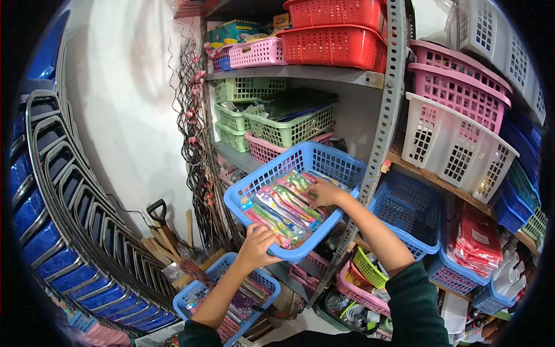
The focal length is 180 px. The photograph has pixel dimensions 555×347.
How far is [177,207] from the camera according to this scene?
43.46 inches

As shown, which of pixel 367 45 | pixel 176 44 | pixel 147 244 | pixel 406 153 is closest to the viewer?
pixel 367 45

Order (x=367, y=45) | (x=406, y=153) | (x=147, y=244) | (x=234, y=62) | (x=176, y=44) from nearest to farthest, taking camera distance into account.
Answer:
1. (x=367, y=45)
2. (x=406, y=153)
3. (x=234, y=62)
4. (x=176, y=44)
5. (x=147, y=244)

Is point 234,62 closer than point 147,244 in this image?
Yes

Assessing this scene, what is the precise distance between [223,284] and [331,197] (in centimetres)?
34.5

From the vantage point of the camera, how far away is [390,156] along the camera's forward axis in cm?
39.1

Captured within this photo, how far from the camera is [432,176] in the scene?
0.317 meters

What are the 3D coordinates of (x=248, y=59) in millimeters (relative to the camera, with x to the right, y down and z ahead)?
(-108, -365, 484)

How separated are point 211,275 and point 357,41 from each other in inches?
37.33

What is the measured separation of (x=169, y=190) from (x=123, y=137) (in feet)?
1.563

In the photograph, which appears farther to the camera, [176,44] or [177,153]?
[177,153]

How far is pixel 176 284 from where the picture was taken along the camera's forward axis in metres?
0.895

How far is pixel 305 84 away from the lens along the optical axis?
909mm

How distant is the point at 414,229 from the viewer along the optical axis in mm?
578

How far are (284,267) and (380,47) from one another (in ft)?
4.826

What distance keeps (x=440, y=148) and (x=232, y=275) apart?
0.556 meters

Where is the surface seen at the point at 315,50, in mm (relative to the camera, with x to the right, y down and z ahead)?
(73, -265, 315)

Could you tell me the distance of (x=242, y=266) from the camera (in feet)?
1.148

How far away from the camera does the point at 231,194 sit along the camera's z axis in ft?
1.720

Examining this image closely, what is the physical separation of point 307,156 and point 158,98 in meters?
0.842

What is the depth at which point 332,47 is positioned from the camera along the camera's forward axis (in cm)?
28.3

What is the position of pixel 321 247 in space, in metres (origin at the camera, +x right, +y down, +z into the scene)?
(0.208, 0.390, 0.846)

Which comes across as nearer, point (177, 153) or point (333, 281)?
point (333, 281)
